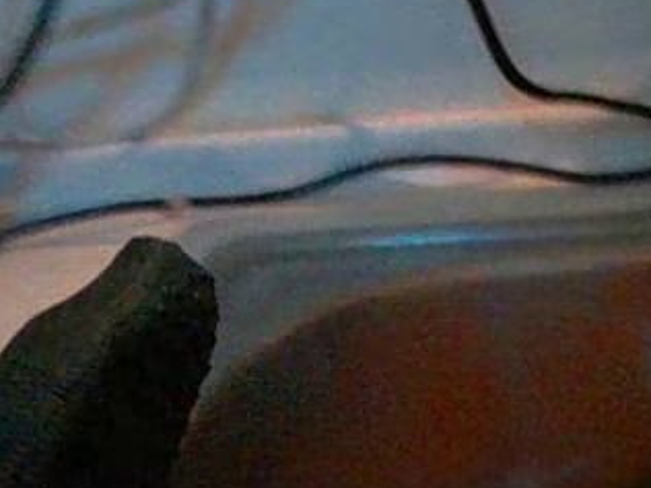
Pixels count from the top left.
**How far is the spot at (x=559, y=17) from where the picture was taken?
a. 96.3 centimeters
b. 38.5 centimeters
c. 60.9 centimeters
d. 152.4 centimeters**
b.

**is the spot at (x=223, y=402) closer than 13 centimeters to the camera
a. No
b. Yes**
a.

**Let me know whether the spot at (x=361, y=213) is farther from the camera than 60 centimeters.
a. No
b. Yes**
a.

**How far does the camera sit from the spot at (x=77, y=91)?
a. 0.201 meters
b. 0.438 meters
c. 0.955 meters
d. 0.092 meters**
b.

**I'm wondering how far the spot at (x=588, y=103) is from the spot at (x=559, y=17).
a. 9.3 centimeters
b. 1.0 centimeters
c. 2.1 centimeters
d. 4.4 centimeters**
d.

